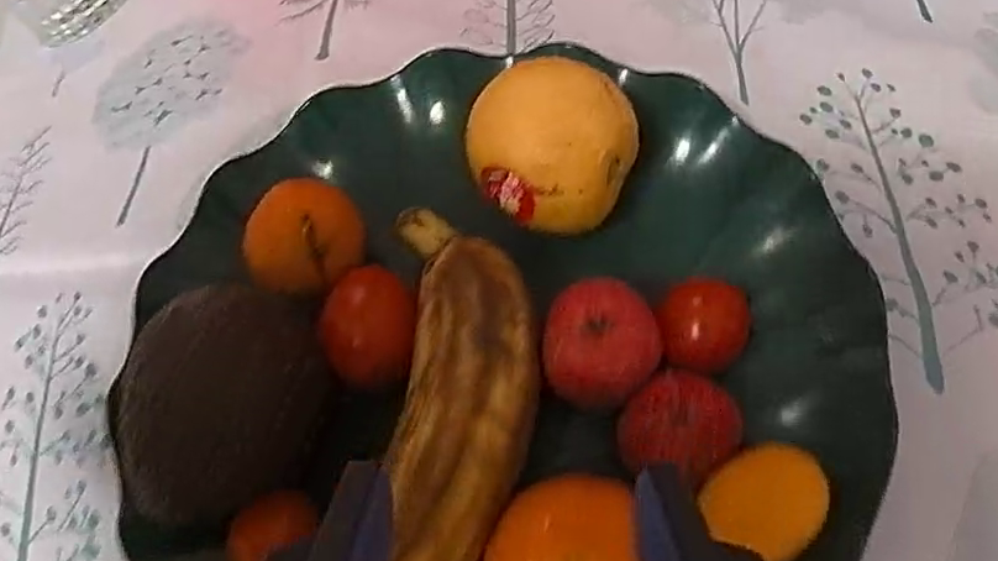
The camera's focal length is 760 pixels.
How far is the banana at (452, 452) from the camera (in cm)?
19.7
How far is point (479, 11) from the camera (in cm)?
31.5
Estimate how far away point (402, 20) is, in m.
0.320
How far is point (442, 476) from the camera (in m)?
0.182
